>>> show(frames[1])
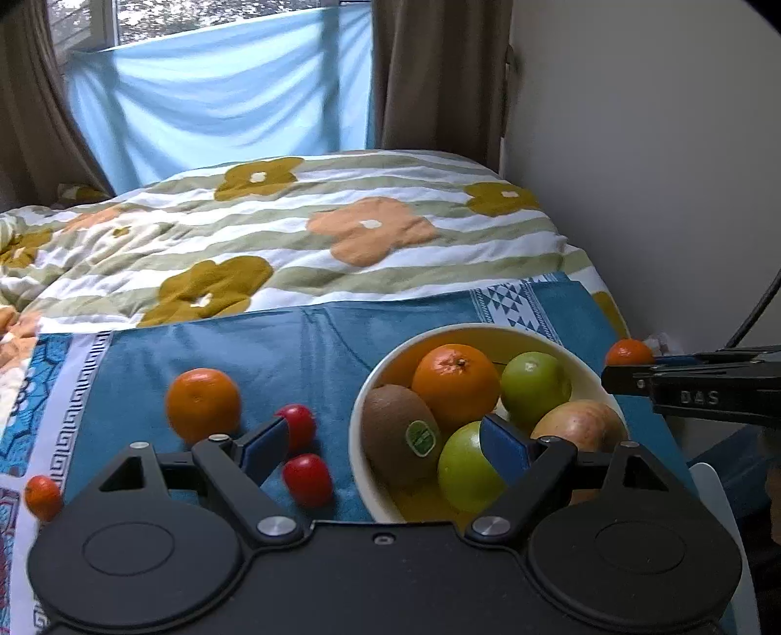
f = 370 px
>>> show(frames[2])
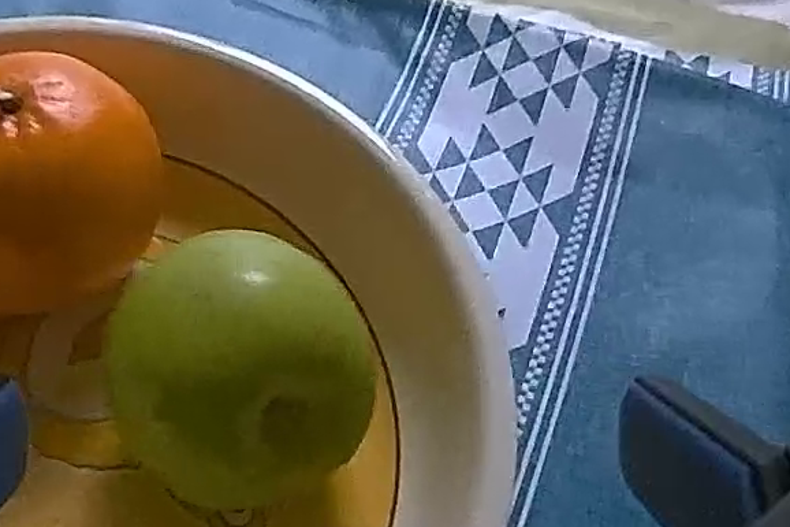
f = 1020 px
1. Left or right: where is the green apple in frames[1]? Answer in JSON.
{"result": "right"}
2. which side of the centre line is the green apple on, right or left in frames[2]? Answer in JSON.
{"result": "left"}
